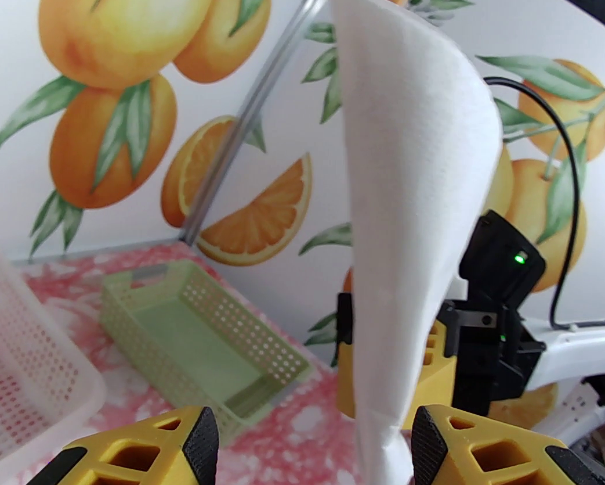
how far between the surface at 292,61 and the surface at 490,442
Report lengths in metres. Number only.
0.860
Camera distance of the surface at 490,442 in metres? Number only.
0.068
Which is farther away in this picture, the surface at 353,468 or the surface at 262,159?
surface at 262,159
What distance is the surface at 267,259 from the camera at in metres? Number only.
0.881
